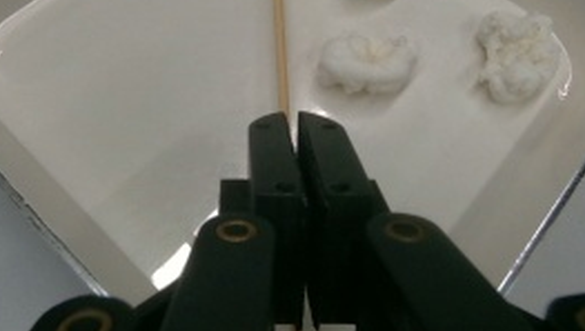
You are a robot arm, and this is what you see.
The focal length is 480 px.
- Is the thin wooden skewer located at (276,5) set back farther from the camera than the surface at (61,132)?
= Yes.
- Of the surface at (370,307) and the surface at (185,247), is the latter farther from the camera?
= Yes.
- Can you tell me which is farther away, the surface at (87,149) or the surface at (339,238)?
= surface at (87,149)
- distance camera the surface at (47,207)
(Unit: m) Leave out the unit.
= 0.105
- What depth does the camera see the surface at (96,41) at? (Unit: m) Leave out the unit.
= 0.130
- Please determine how far apart the thin wooden skewer located at (276,5) and the surface at (96,41) are. (Unit: m) Leave out the unit.
= 0.054
